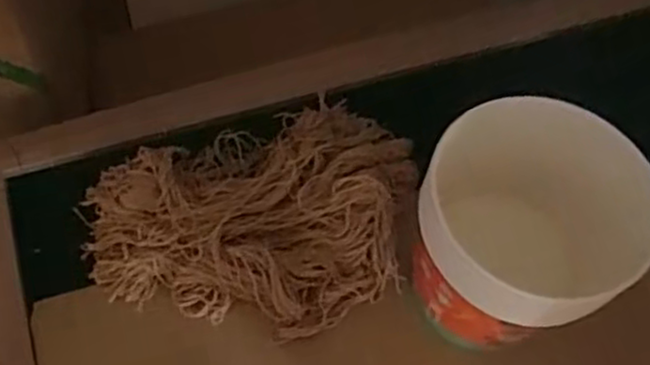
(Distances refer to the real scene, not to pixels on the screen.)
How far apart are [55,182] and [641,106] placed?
776mm

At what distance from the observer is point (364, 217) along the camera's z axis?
25.76 inches

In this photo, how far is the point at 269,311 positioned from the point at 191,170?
16.1 centimetres

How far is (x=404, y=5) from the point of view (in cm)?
119.6

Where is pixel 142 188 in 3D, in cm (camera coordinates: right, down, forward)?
(-16.6, 0.5, 64.3)

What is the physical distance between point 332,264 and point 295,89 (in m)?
0.213

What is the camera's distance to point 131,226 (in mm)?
649

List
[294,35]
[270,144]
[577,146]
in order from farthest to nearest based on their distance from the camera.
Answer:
[294,35] → [270,144] → [577,146]

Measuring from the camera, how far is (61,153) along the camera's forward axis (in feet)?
2.345

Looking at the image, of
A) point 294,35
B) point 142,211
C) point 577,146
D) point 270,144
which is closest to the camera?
point 577,146

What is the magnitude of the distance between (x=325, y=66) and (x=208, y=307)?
0.288 metres

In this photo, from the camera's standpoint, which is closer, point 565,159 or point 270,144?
point 565,159

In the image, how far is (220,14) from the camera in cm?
117.0

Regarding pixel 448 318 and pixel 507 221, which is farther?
pixel 507 221

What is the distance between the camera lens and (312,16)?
3.852ft

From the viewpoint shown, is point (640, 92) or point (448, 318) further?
point (640, 92)

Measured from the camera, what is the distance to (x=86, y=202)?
0.690 metres

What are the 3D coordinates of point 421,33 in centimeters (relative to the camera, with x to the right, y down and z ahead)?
(10.4, -16.5, 79.9)

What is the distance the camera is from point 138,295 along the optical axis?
25.25 inches

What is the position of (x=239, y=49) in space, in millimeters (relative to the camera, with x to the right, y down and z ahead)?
(-146, -225, 1202)

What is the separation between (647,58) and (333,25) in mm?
466

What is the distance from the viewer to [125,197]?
2.117 feet

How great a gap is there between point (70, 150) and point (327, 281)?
0.972 ft
